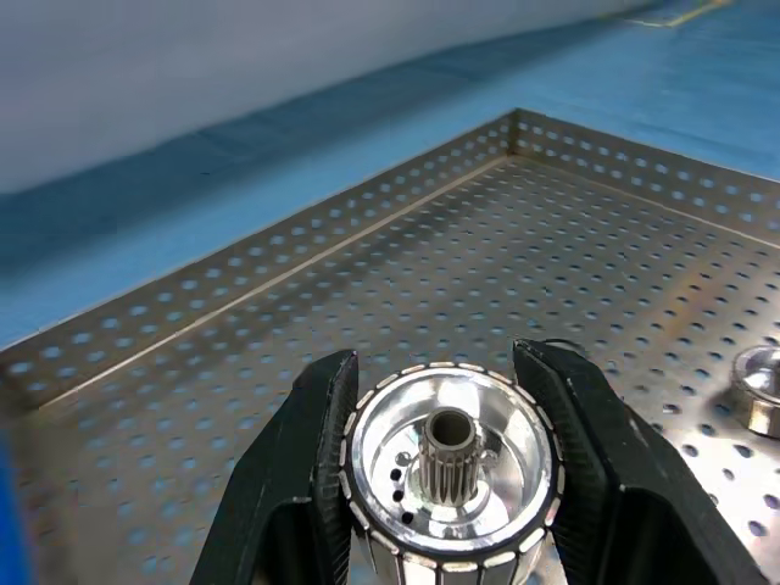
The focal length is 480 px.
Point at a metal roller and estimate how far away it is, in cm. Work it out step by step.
Position in the image: (449, 469)
Endpoints: (340, 473), (563, 473)
Size in the image = 563 − 340 = 223 px
Actual size ≈ 3.5 cm
Distance = focal length × actual size / size in the image = 480 × 3.5 / 223 = 7.5 cm
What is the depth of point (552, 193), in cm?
36.6
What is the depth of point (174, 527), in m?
0.19
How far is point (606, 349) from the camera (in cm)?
24.7
